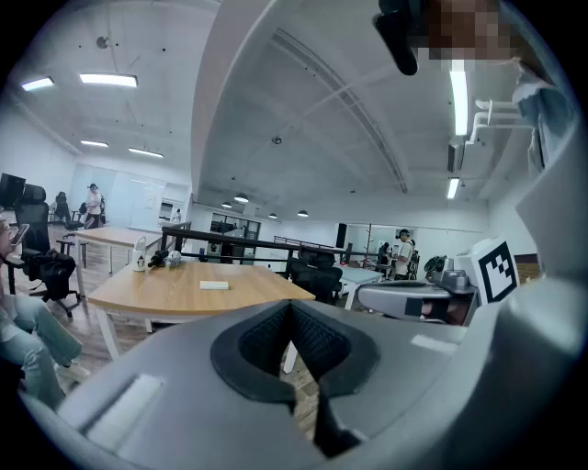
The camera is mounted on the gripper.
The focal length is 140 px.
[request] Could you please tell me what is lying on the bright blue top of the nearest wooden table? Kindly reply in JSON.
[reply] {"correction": "The nearest wooden table's top is light brown, not bright blue.", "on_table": "a small white rectangular object and a few other small items toward the far left"}
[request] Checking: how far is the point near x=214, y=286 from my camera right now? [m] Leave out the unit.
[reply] 0.71
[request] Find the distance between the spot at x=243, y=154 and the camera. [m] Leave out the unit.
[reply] 3.89
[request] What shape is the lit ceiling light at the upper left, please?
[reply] It is a long, thin rectangle.
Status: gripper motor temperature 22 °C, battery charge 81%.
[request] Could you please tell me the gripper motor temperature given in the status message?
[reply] The gripper motor temperature is 22 °C.
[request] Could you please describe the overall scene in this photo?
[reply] This is a wide, fisheye view of a bright indoor workspace with white walls, ceiling lights and several tables and office chairs. A gripper with dark inner pads fills the foreground, and a few people can be seen around the room.
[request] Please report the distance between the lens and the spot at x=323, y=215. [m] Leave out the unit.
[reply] 6.06
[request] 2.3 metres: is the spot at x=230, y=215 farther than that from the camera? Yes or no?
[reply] yes
